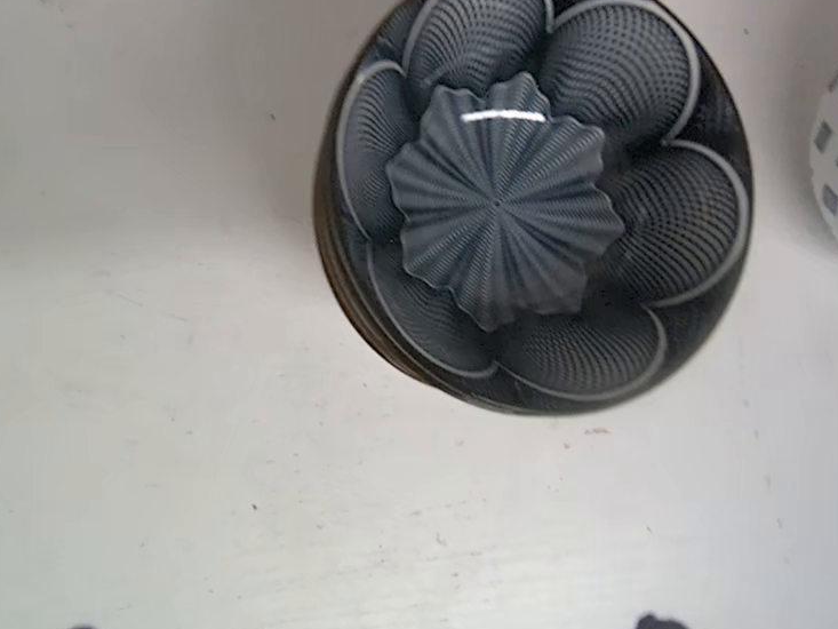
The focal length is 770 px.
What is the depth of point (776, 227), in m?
0.328
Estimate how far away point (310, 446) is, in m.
0.284
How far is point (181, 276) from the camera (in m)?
0.282
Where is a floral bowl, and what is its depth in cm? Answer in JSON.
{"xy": [535, 169], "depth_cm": 24.3}
